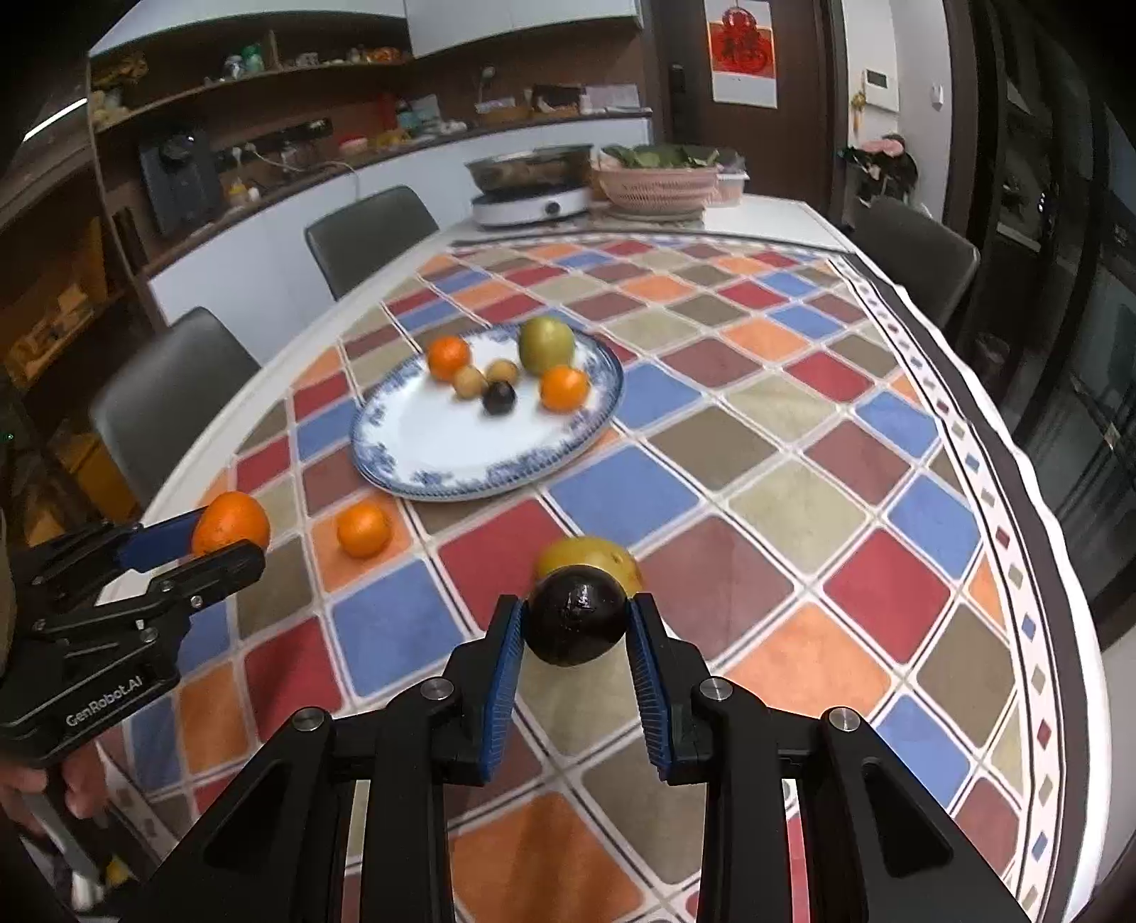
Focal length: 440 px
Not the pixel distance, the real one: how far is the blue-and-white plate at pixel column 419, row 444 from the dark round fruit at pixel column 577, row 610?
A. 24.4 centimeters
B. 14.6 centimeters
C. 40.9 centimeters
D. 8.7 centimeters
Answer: A
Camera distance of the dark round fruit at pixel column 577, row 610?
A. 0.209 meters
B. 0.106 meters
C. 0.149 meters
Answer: B
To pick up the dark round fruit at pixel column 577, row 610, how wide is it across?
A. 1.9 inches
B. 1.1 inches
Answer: B
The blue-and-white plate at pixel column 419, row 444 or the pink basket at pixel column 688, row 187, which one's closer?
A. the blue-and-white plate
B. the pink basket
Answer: A
